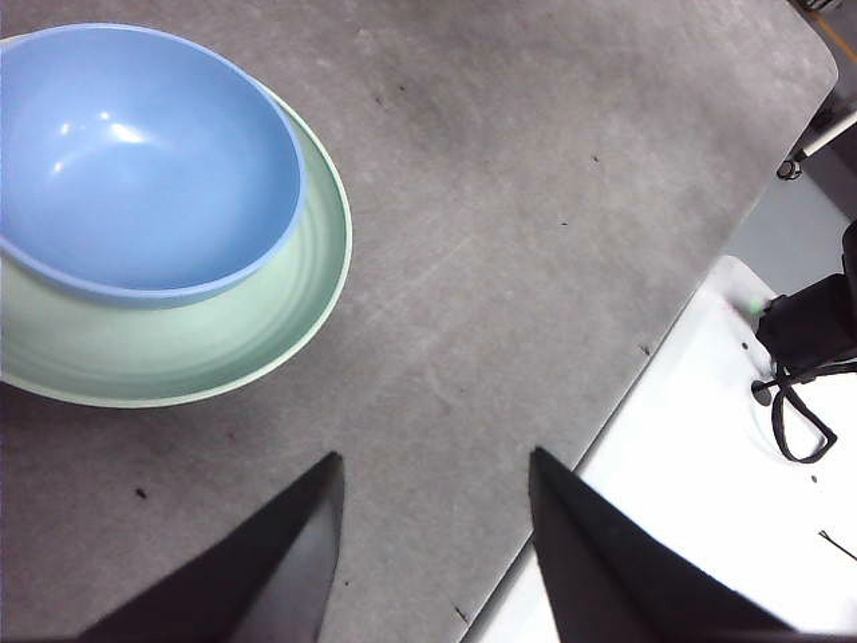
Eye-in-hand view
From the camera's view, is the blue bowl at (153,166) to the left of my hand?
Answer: Yes
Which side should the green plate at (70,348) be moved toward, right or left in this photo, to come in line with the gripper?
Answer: Right
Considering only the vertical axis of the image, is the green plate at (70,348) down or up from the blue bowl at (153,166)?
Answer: Down
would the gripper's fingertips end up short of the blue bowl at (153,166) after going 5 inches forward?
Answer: Yes
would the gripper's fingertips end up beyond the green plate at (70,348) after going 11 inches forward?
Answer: Yes
